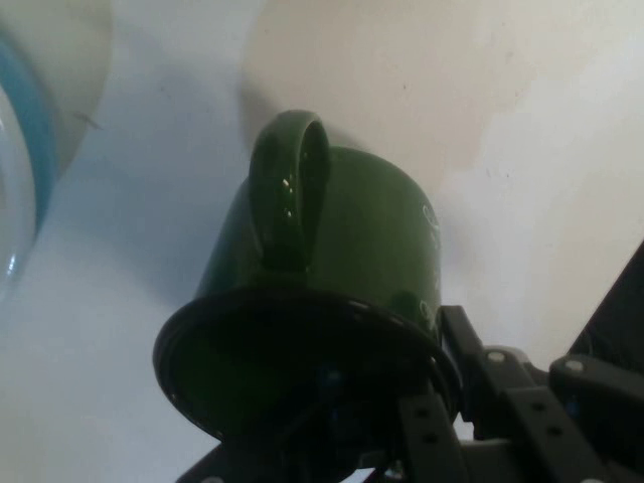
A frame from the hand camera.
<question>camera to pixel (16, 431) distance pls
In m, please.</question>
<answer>~0.32 m</answer>
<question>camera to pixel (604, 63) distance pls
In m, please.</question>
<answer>~0.23 m</answer>
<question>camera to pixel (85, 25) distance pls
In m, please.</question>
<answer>~0.24 m</answer>
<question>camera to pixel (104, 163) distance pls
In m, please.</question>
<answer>~0.26 m</answer>
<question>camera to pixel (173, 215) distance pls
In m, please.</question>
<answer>~0.27 m</answer>
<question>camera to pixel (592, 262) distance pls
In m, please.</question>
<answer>~0.26 m</answer>
